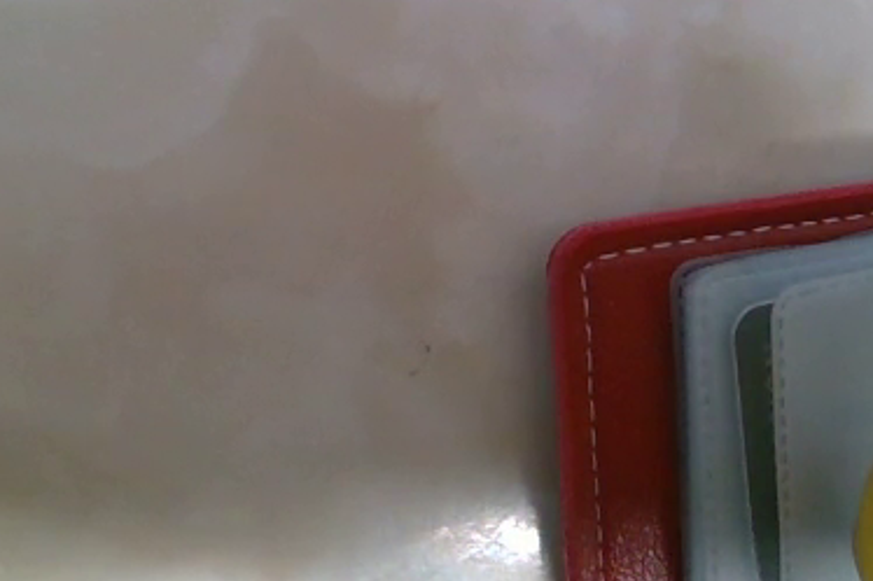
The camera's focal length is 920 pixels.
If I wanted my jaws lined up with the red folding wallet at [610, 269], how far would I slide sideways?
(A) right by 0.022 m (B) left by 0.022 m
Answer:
(A) right by 0.022 m
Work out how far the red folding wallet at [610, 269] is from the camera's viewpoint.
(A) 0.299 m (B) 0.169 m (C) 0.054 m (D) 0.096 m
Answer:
(D) 0.096 m
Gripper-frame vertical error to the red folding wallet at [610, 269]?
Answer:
up by 0.020 m
